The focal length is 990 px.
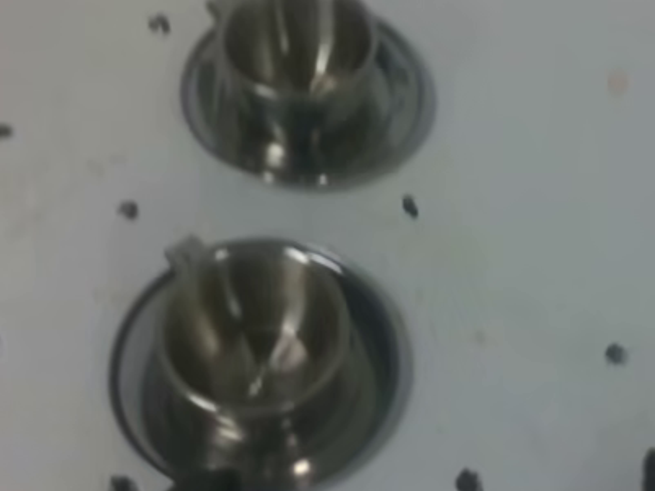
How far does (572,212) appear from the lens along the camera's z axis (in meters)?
0.370

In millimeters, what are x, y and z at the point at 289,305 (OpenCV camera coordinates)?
(-12, 20, 327)

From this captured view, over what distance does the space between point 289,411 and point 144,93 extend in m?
0.160

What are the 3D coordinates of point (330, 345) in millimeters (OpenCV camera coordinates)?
(1, 31, 311)

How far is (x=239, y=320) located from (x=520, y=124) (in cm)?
14.3

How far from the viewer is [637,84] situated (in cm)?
40.2

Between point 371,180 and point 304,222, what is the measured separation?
0.031 meters

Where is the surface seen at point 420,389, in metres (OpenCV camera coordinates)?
(0.031, 0.049, 0.335)

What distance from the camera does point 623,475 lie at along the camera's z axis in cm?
31.8

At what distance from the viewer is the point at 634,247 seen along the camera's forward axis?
36.3 cm

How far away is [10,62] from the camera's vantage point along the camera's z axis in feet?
1.340

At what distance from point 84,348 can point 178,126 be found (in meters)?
0.097

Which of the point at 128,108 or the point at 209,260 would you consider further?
the point at 128,108

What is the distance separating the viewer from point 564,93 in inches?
15.74

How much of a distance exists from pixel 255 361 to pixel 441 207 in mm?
94

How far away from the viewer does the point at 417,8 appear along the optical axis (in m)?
0.424

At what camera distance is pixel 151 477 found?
32.2cm

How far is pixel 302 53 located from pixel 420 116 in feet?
0.172

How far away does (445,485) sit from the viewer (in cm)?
31.8
